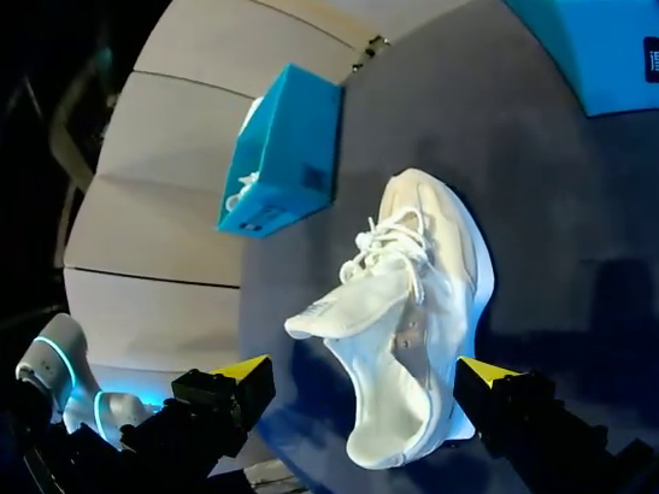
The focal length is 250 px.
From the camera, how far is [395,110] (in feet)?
1.149

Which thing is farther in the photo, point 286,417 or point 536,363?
point 286,417

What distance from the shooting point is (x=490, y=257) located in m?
0.205

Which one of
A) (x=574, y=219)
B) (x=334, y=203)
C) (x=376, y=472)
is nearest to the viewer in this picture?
(x=574, y=219)

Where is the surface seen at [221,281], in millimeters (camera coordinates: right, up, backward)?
(-718, -210, -1553)

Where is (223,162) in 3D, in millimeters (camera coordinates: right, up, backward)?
(-824, 654, -1755)

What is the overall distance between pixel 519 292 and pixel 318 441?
44.4 cm

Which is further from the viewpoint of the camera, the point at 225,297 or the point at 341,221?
the point at 225,297

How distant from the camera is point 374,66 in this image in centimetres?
42.4

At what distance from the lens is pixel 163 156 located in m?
1.496

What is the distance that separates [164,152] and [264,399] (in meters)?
2.003

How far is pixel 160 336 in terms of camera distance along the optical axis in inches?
54.94

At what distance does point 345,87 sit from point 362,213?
0.343m

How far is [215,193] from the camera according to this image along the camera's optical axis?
1772mm

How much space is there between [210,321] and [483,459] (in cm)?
173.9

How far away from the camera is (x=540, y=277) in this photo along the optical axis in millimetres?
160

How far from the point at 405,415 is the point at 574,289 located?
17.5cm

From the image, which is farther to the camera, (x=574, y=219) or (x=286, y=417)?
(x=286, y=417)

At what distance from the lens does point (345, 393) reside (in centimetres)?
34.3

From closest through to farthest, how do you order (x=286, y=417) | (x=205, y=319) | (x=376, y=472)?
(x=376, y=472) < (x=286, y=417) < (x=205, y=319)

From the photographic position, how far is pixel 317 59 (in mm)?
1776

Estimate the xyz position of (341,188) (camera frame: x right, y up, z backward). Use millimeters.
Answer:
(19, 102, -434)

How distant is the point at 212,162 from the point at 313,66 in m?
1.161
